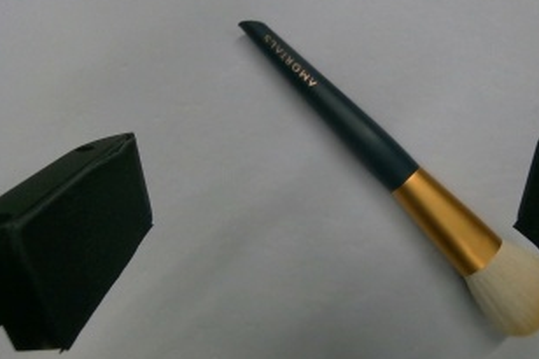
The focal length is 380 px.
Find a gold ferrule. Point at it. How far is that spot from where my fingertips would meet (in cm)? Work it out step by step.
Where the fingertips would meet: pixel (330, 167), depth ~ 10.8 cm
Gold ferrule: pixel (461, 235), depth ~ 15.4 cm
Ahead = object depth - fingertip depth = 15.4 - 10.8 = 4.6 cm
Right of the fingertips ~ 5.5 cm
Down from the fingertips ~ 2.5 cm
Total distance = sqrt(ahead**2 + right**2 + down**2) = sqrt(4.6**2 + 5.5**2 + 2.5**2) = 7.6 cm
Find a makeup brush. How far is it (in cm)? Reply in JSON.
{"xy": [504, 272], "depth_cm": 15.0}
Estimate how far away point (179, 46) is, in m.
0.171
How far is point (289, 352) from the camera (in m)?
0.160
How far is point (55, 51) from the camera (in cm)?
16.7
